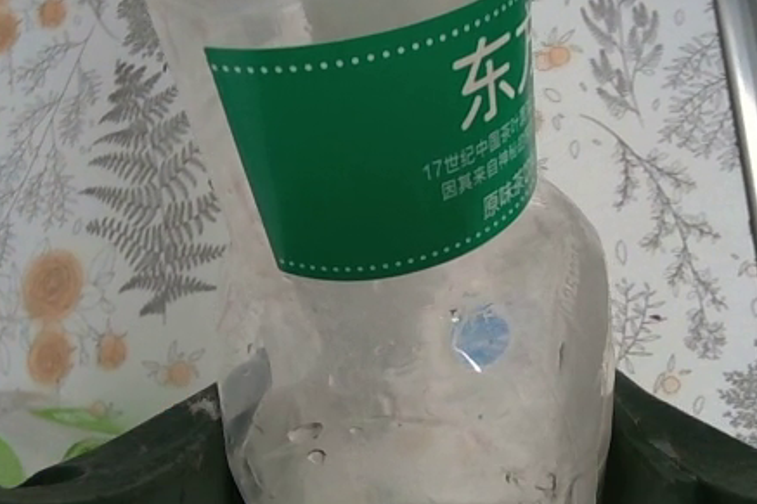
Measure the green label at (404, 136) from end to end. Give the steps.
Real size ~ 3.1 cm
Endpoints: (248, 175), (533, 105)
Apparent size = sqrt((533 - 248)**2 + (175 - 105)**2) = 293 px
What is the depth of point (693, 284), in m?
0.310
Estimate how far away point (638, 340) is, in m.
0.311
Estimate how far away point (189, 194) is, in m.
0.376
